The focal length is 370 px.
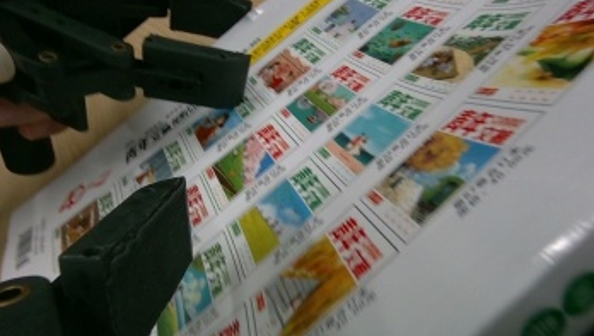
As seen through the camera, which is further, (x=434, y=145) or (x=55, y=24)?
(x=55, y=24)

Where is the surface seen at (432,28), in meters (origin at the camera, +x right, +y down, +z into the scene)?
(0.047, -0.049, 0.128)

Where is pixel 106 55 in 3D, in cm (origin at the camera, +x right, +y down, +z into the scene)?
(-6.5, -3.9, 12.8)

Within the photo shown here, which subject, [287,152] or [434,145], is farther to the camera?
[287,152]

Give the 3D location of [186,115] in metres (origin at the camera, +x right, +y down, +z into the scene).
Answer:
(-0.050, -0.024, 0.172)

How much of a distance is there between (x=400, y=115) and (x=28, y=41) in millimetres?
122

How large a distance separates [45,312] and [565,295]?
0.302ft

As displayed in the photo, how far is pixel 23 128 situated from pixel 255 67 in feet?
0.373

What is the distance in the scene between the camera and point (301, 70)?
0.490 feet

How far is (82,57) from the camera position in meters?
0.130

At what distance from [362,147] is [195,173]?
0.069 m

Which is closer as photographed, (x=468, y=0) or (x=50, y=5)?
(x=468, y=0)

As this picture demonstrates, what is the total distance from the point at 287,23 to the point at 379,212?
109 millimetres

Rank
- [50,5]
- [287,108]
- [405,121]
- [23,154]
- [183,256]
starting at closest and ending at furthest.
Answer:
[183,256]
[405,121]
[287,108]
[50,5]
[23,154]

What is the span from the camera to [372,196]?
10.3cm

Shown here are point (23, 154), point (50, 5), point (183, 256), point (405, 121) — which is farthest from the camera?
point (23, 154)

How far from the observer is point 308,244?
10.5 centimetres

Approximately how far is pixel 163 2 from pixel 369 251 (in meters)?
0.164

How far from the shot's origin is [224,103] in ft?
0.498

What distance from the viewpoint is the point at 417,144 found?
0.347 feet

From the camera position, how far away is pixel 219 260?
11.8cm

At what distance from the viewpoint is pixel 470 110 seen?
10.3 centimetres

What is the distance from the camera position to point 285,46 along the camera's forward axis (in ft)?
0.531
